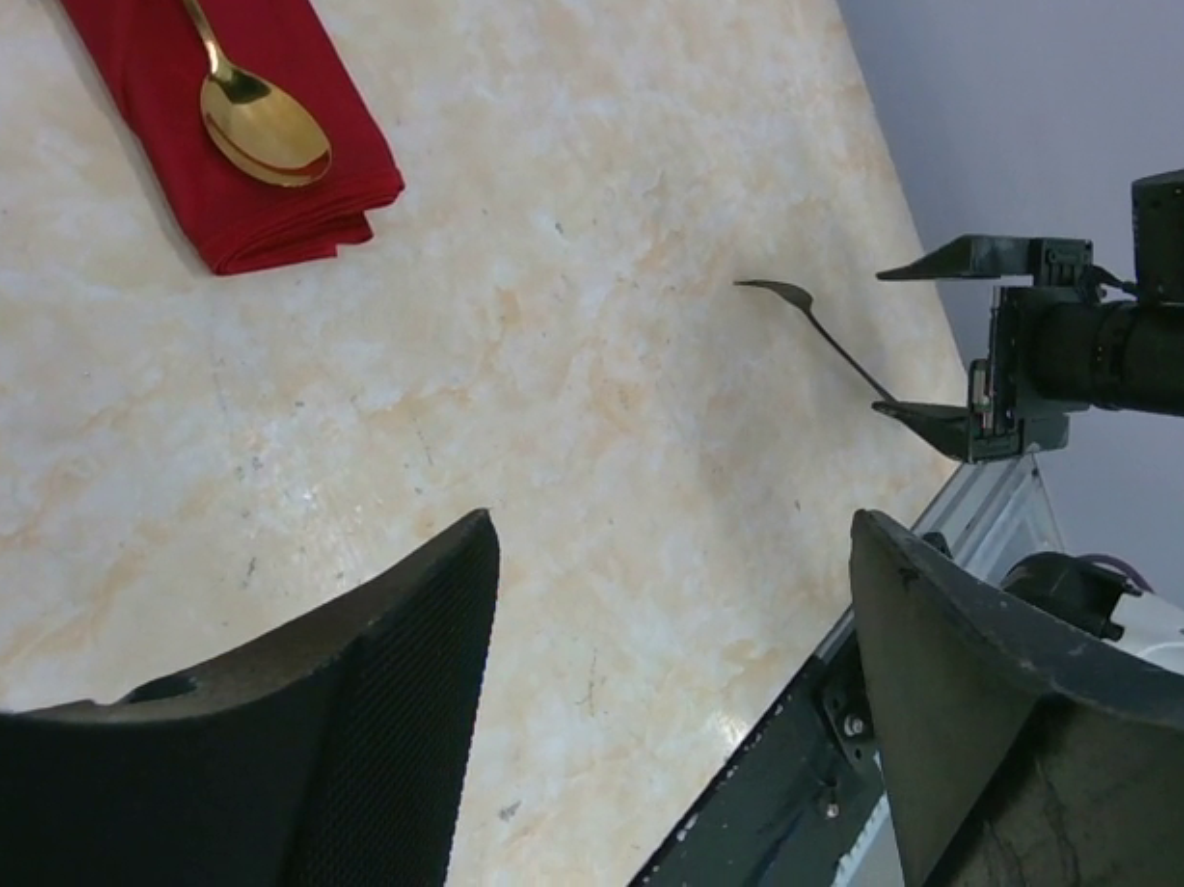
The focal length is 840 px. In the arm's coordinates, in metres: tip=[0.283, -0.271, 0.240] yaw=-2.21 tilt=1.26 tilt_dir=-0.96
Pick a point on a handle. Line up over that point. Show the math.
Handle: pixel (199, 24)
Going straight down, the gripper lands at: (255, 588)
Gap right in the image ≈ -0.052 m
Gap up in the image ≈ 0.202 m
Image right, in the arm's axes = (cos(yaw), sin(yaw)) = (cos(-2.21), sin(-2.21)) = (-0.597, -0.803)
Image up, in the arm's axes = (-sin(yaw), cos(yaw)) = (0.803, -0.597)
Move = gap right × image right + gap up × image up = -0.052 × (-0.597, -0.803) + 0.202 × (0.803, -0.597) = (0.193, -0.079) m
New position = tip + move = (0.283, -0.271) + (0.193, -0.079) = (0.476, -0.350) m
Length of the move = √(0.193² + (-0.079)²) = 0.209 m
Already lined up (within 0.02 m)? 0.209 ≥ 0.02, so no
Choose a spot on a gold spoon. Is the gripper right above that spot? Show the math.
Gold spoon: pixel (267, 134)
Going straight down, the gripper lands at: (255, 588)
Gap right in the image ≈ -0.027 m
Gap up in the image ≈ 0.162 m
Image right, in the arm's axes = (cos(yaw), sin(yaw)) = (cos(-2.21), sin(-2.21)) = (-0.597, -0.803)
Image up, in the arm's axes = (-sin(yaw), cos(yaw)) = (0.803, -0.597)
Move = gap right × image right + gap up × image up = -0.027 × (-0.597, -0.803) + 0.162 × (0.803, -0.597) = (0.146, -0.075) m
New position = tip + move = (0.283, -0.271) + (0.146, -0.075) = (0.429, -0.346) m
Length of the move = √(0.146² + (-0.075)²) = 0.164 m
Lined up (within 0.02 m)? 0.164 ≥ 0.02, so no
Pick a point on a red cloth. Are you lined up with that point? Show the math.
Red cloth: pixel (255, 226)
Going straight down, the gripper lands at: (255, 588)
Gap right in the image ≈ -0.024 m
Gap up in the image ≈ 0.129 m
Image right, in the arm's axes = (cos(yaw), sin(yaw)) = (cos(-2.21), sin(-2.21)) = (-0.597, -0.803)
Image up, in the arm's axes = (-sin(yaw), cos(yaw)) = (0.803, -0.597)
Move = gap right × image right + gap up × image up = -0.024 × (-0.597, -0.803) + 0.129 × (0.803, -0.597) = (0.118, -0.058) m
New position = tip + move = (0.283, -0.271) + (0.118, -0.058) = (0.401, -0.329) m
Length of the move = √(0.118² + (-0.058)²) = 0.131 m
Lined up (within 0.02 m)? 0.131 ≥ 0.02, so no
